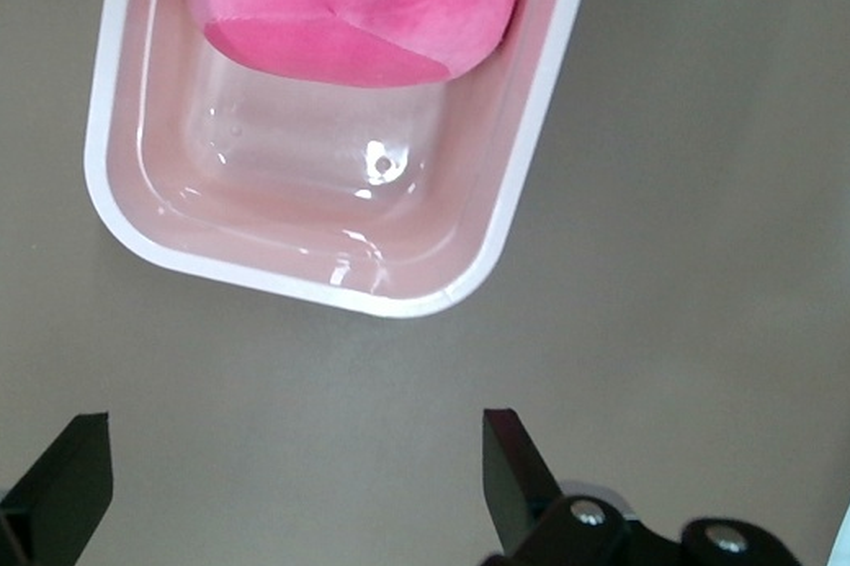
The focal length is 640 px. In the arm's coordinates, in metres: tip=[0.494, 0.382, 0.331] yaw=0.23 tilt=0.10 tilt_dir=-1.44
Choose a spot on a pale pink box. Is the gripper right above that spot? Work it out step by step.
Pale pink box: at (355, 198)
Where the gripper would land: (324, 181)
Offset right in the image ≈ 0.023 m
Offset up in the image ≈ -0.013 m
Image right, in the arm's axes = (cos(yaw), sin(yaw)) = (cos(0.23), sin(0.23)) = (0.974, 0.228)
Image up, in the arm's axes = (-sin(yaw), cos(yaw)) = (-0.228, 0.974)
Move = offset right × image right + offset up × image up = 0.023 × (0.974, 0.228) + (-0.013) × (-0.228, 0.974) = (0.025, -0.007) m
Target = tip + move = (0.494, 0.382) + (0.025, -0.007) = (0.519, 0.375) m
Length of the move = √(0.025² + (-0.007)²) = 0.026 m
Lined up (within 0.02 m)? 0.026 ≥ 0.02, so no
